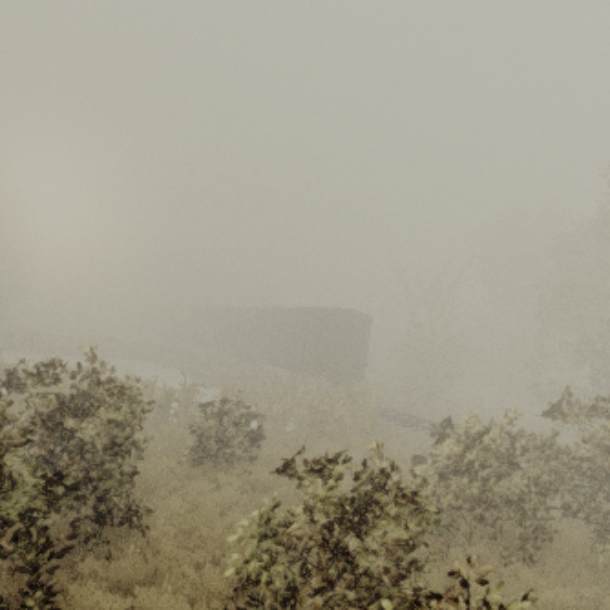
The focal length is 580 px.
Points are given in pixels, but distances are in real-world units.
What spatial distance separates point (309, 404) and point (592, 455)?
13690 mm

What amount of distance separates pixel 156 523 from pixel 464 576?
299 inches

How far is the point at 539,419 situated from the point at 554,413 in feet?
92.0

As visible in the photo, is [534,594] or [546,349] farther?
[546,349]

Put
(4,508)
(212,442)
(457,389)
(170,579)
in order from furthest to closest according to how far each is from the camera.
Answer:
1. (457,389)
2. (212,442)
3. (170,579)
4. (4,508)

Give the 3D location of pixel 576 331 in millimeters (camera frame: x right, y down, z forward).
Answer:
(13231, 1471, 27953)

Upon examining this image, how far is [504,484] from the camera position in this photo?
9.98 meters

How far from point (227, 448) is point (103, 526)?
564 cm

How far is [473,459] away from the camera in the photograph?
33.8 ft

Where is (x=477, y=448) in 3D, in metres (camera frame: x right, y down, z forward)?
(3.16, 2.67, 10.26)

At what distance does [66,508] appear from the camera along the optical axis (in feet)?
31.6

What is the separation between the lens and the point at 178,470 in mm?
13024

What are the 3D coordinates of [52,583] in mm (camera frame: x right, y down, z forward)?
(-2916, 3252, 6496)

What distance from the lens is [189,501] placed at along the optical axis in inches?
443

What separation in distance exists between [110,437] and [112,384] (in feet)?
2.89

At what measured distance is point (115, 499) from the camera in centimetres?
850

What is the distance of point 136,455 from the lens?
978 centimetres

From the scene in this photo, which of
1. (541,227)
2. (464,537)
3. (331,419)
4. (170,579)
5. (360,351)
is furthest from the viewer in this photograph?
(541,227)

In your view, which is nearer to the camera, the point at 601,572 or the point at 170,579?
the point at 170,579

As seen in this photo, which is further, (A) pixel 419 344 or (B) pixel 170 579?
(A) pixel 419 344
